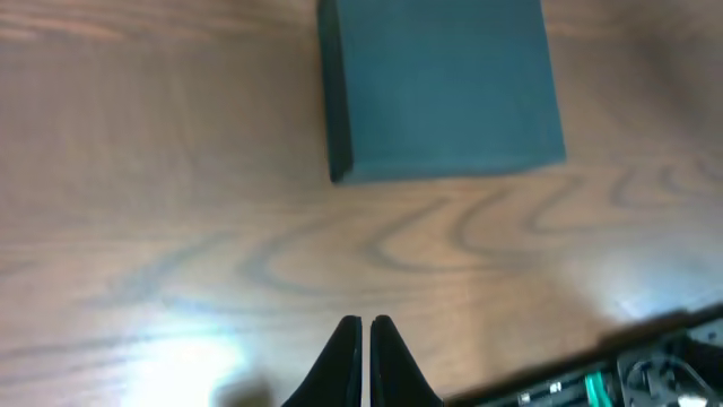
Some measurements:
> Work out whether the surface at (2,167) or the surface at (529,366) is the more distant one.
surface at (529,366)
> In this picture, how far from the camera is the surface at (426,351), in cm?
37.1
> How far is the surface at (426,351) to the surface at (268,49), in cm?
33.7
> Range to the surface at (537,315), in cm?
41.3
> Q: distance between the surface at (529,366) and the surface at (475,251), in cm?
14.3
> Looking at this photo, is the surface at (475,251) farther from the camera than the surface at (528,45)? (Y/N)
Y
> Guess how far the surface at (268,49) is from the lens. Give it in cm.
35.3
